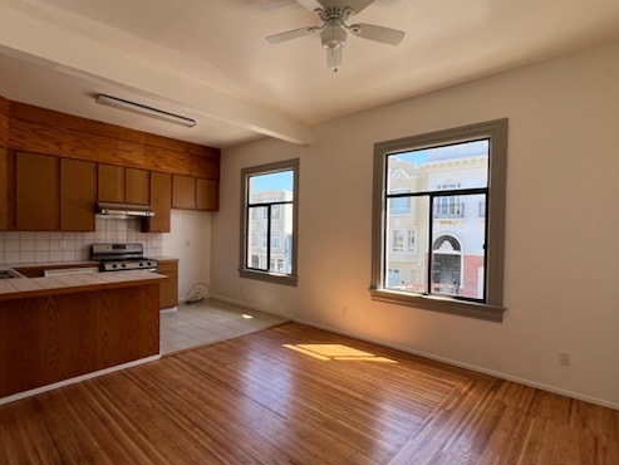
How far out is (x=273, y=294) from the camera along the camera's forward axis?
17.3 feet

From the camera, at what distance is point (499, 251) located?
3.03m

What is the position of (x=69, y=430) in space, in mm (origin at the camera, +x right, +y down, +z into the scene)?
(-1614, 1337, 2257)

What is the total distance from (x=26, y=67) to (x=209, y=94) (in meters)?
1.59

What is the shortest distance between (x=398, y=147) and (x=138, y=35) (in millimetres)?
2665

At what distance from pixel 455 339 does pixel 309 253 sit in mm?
2198

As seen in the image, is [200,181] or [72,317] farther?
[200,181]

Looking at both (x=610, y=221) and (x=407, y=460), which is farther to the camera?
(x=610, y=221)

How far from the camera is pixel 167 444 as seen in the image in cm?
212

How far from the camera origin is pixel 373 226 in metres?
3.96

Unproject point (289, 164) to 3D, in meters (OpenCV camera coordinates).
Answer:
(-0.29, -1.03, 5.02)

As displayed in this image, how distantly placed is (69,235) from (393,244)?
4.63 m

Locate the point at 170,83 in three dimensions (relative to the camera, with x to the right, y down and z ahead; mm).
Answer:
(-1330, -1425, 3242)

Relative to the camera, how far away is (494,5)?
86.4 inches

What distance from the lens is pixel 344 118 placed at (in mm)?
4313

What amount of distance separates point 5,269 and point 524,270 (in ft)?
18.8

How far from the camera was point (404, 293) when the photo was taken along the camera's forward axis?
3.69 m

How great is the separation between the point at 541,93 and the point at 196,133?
4550 millimetres

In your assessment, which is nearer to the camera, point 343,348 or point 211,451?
point 211,451

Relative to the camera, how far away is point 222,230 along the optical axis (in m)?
6.32

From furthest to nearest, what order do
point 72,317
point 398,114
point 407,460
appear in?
point 398,114
point 72,317
point 407,460

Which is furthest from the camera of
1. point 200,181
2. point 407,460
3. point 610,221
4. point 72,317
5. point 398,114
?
point 200,181

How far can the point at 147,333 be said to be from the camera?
3.43m
